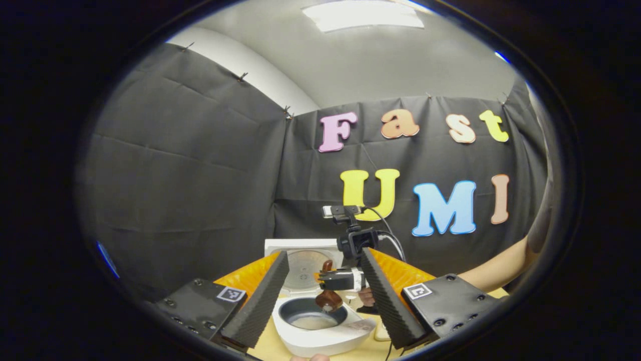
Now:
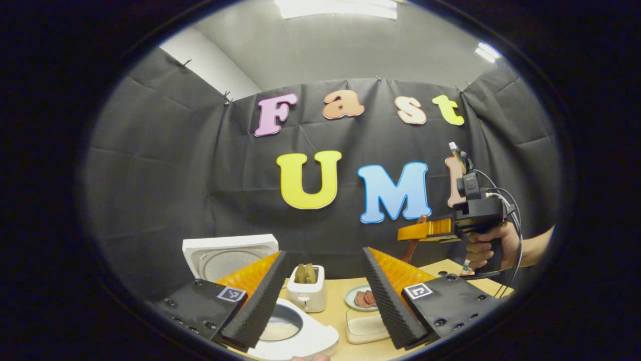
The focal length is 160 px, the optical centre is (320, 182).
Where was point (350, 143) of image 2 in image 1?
[407, 162]
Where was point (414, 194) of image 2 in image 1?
[462, 211]
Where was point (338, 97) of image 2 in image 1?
[395, 116]
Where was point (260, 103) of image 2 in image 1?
[322, 120]
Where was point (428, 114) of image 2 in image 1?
[476, 132]
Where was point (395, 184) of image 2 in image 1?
[446, 201]
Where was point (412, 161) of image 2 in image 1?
[463, 179]
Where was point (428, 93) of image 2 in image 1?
[475, 109]
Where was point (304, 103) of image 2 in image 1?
[364, 122]
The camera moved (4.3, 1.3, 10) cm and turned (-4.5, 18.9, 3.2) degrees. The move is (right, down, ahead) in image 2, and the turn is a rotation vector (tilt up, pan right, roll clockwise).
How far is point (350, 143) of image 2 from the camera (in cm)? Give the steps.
Same point in image 1: (407, 162)
Lens distortion: too large to triangulate
Depth by eye ≈ 81.5 cm
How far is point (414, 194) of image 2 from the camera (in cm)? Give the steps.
Same point in image 1: (462, 211)
Lens distortion: too large to triangulate
Depth by eye ≈ 68.6 cm
